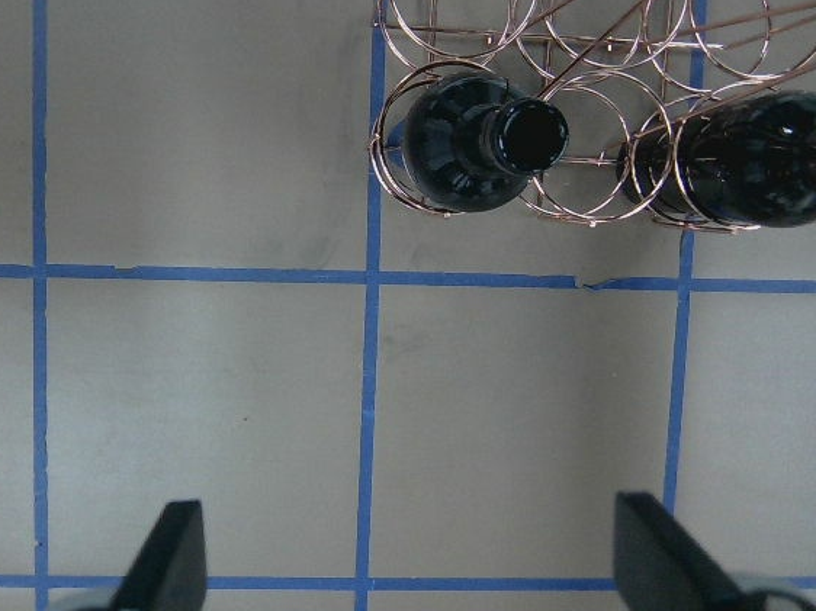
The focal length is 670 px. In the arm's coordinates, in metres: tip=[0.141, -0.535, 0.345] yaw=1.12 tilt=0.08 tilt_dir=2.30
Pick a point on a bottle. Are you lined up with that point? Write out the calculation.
Bottle: at (478, 138)
Spot straight below the gripper: (359, 329)
Gap right in the image ≈ 0.043 m
Gap up in the image ≈ 0.107 m
Image right, in the arm's axes = (cos(yaw), sin(yaw)) = (cos(1.12), sin(1.12)) = (0.436, 0.900)
Image up, in the arm's axes = (-sin(yaw), cos(yaw)) = (-0.900, 0.436)
Move = gap right × image right + gap up × image up = 0.043 × (0.436, 0.900) + 0.107 × (-0.900, 0.436) = (-0.078, 0.085) m
Target = tip + move = (0.141, -0.535) + (-0.078, 0.085) = (0.063, -0.450) m
Length of the move = √((-0.078)² + 0.085²) = 0.115 m
Lined up (within 0.02 m)? 0.115 ≥ 0.02, so no
